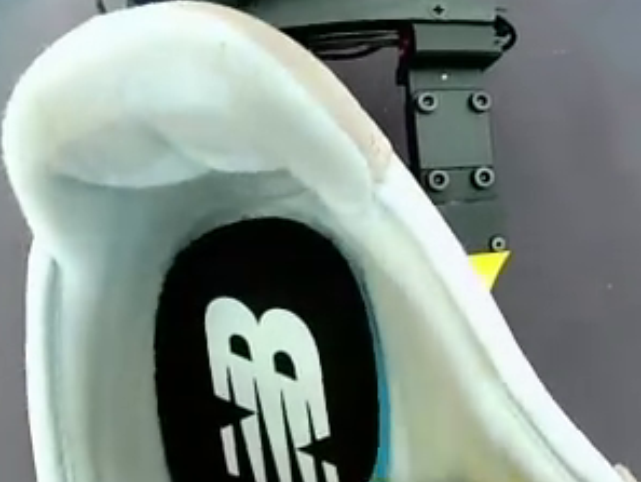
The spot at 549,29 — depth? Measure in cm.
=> 19.3 cm
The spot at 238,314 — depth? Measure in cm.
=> 11.2 cm
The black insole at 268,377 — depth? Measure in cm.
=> 10.8 cm
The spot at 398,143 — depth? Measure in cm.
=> 17.4 cm
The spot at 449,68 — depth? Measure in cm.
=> 10.9 cm
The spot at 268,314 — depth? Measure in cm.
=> 11.2 cm
